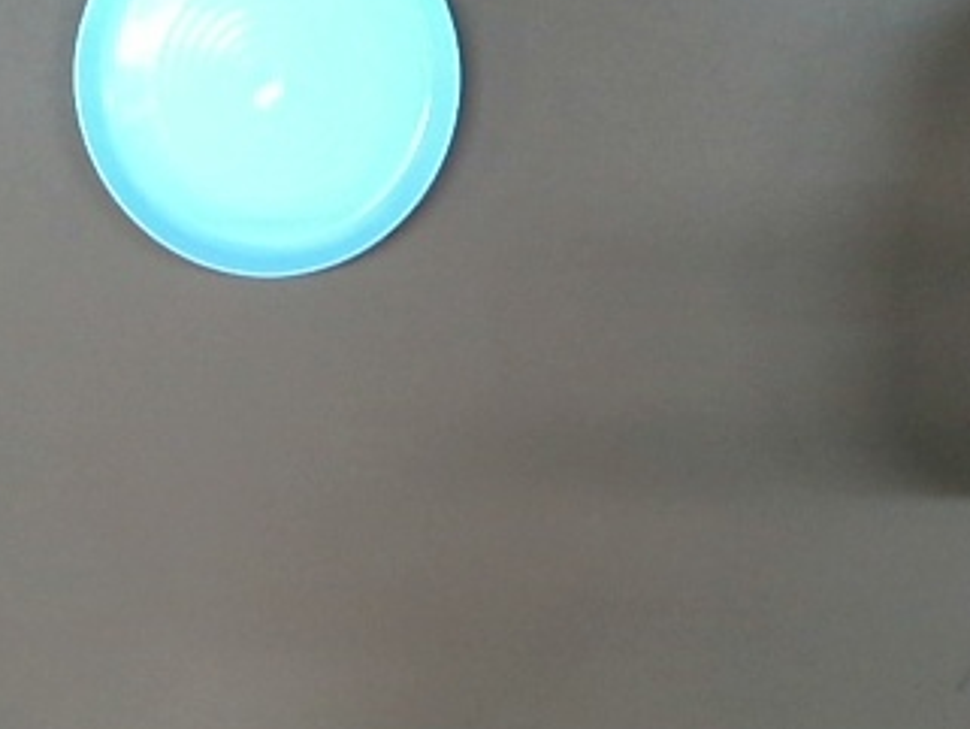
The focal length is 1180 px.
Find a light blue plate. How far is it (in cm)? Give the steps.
Location: (264, 55)
Endpoints: (77, 77), (457, 77)
Span in the image = 457 - 77 = 380 px
Real span: about 18.3 cm
Depth = focal length * real span / span in the image = 1180 * 18.3 / 380 = 56.8 cm
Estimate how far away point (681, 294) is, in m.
0.59
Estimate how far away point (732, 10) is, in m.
0.56
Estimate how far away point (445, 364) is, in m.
0.60
